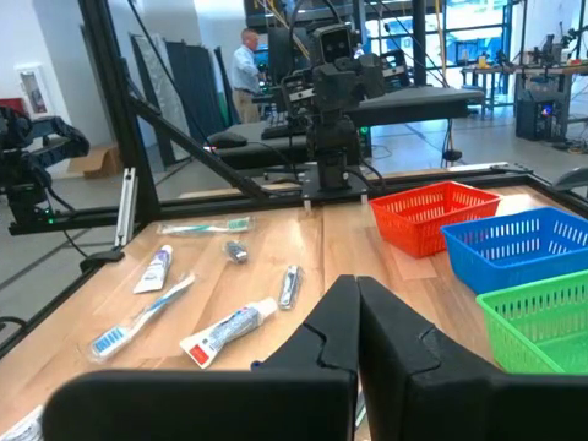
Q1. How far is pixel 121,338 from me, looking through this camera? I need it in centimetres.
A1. Around 40.8 cm

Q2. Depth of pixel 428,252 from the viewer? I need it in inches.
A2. Around 20.0 in

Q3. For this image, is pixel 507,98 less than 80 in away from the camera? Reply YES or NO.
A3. NO

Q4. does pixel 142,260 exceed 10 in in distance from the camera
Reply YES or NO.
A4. YES

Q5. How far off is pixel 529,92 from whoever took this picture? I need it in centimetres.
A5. Around 417.4 cm

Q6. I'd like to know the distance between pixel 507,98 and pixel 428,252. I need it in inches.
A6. Around 202.9 in

